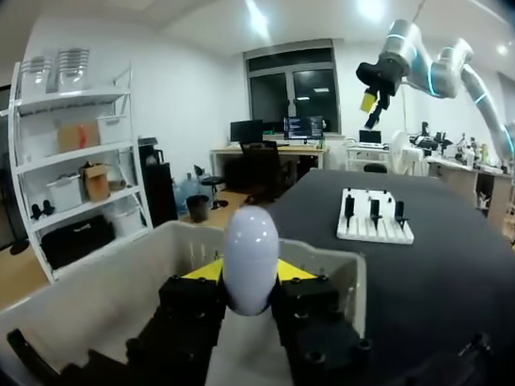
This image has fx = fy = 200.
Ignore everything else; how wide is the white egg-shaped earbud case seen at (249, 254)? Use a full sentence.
Side to side, the width of the white egg-shaped earbud case seen at (249, 254) is about 1.0 inches.
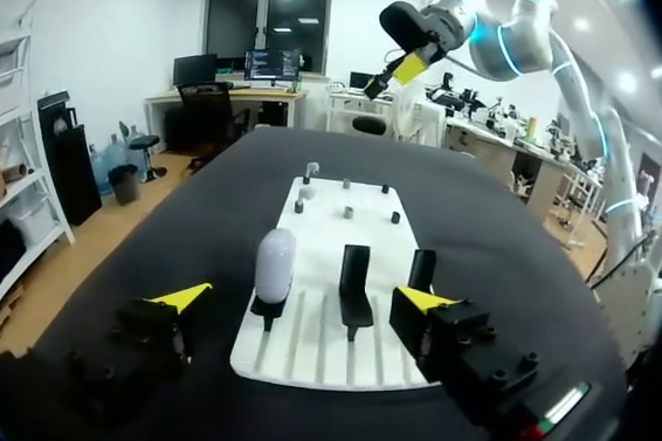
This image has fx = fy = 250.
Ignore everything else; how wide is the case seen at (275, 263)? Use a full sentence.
Side to side, the width of the case seen at (275, 263) is about 1.0 inches.
